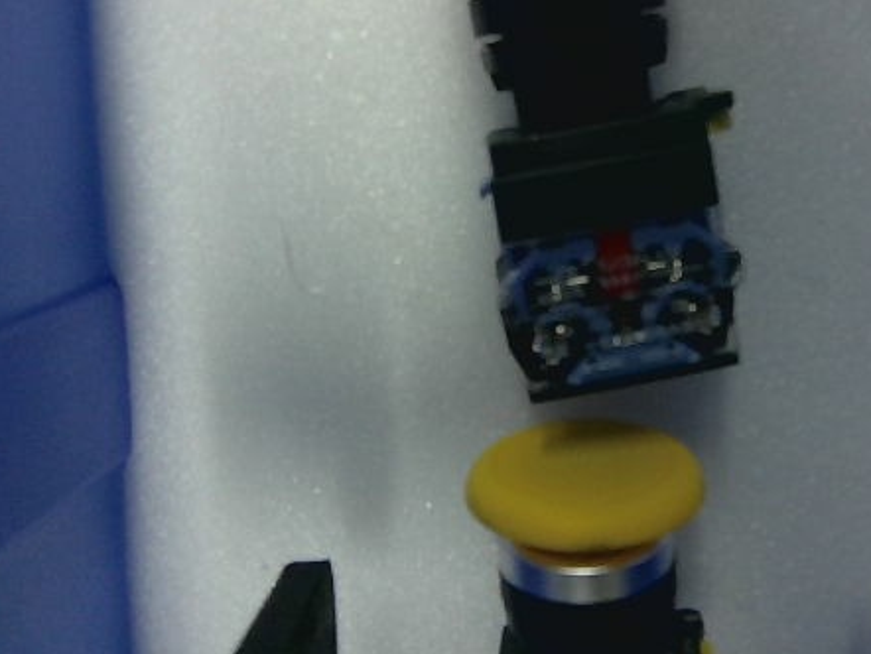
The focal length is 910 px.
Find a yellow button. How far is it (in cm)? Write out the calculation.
Position in the image: (592, 485)
Endpoints: (468, 486), (702, 486)
Size in the image = 702 - 468 = 234 px
Physical size ≈ 3.8 cm
Distance = focal length * physical size / size in the image = 910 * 3.8 / 234 = 14.8 cm
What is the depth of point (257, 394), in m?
0.167
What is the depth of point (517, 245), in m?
0.134
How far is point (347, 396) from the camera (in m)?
0.168
